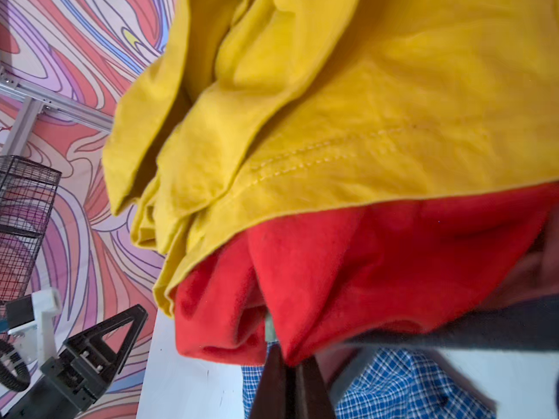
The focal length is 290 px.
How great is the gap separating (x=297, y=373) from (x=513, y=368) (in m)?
0.161

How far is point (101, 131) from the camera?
0.783 meters

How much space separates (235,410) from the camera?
0.368m

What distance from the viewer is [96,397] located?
318mm

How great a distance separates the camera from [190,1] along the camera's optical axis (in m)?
0.136

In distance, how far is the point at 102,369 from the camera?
327 mm

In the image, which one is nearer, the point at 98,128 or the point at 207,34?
the point at 207,34

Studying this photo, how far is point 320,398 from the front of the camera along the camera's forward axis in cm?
7.0

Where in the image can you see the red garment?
(359, 257)

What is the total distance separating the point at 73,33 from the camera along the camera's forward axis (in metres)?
0.552

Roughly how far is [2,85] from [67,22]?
0.275m

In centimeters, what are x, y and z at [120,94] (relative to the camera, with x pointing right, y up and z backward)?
(-38.6, 26.3, -69.8)

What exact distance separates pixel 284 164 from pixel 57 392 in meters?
0.395

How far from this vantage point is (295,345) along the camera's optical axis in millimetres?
88

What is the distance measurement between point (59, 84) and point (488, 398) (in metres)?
0.911

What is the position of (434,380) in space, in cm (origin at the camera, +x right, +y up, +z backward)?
(10.1, -10.4, -19.2)

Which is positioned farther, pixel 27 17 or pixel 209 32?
pixel 27 17

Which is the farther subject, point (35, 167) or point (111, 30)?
point (35, 167)
